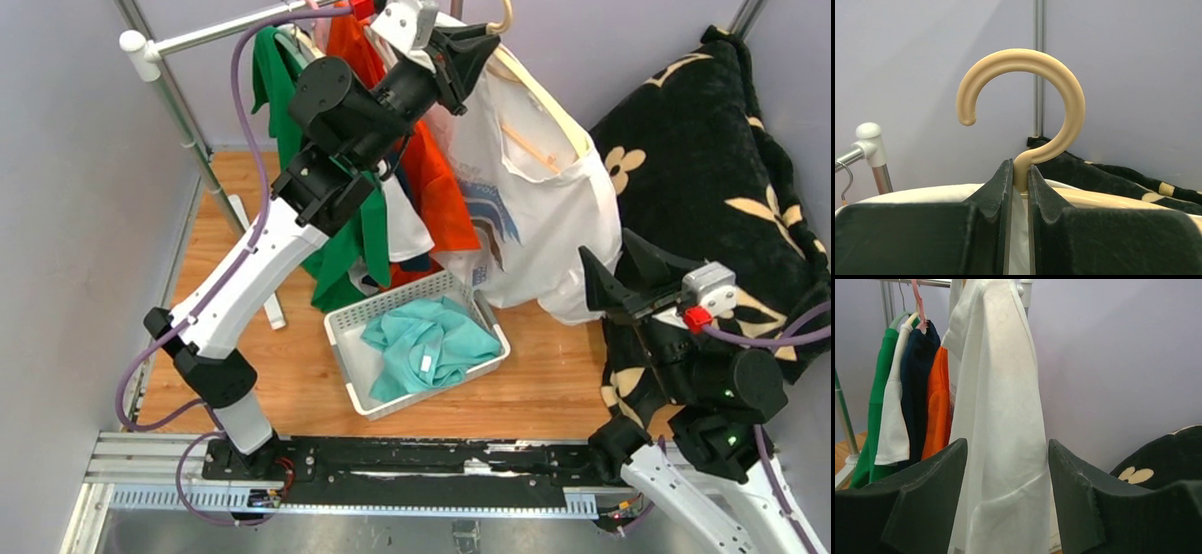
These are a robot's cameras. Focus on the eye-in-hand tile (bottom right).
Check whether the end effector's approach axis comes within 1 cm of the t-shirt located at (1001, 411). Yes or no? no
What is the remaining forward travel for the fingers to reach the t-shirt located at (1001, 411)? ~10 mm
